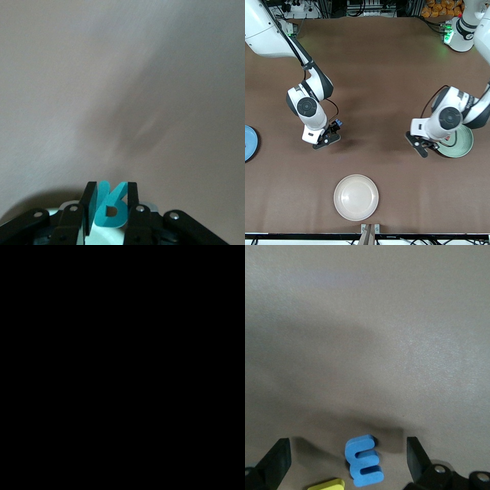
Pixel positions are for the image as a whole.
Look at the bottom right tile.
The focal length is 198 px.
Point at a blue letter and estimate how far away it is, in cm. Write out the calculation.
Position in the image: (364, 460)
Edge pixels: (349, 464), (378, 457)
Span in the image = sqrt((378 - 349)**2 + (464 - 457)**2) = 30 px
Real span ~ 2.3 cm
Depth = focal length * real span / span in the image = 198 * 2.3 / 30 = 15.2 cm
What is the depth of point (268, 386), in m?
0.150
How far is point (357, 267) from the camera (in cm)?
14.3
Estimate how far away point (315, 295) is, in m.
0.144
